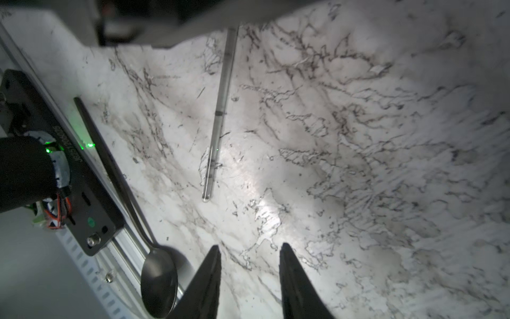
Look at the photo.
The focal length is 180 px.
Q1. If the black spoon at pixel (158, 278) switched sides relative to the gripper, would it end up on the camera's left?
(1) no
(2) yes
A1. (1)

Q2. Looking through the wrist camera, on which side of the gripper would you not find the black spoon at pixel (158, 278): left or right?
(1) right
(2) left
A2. (1)

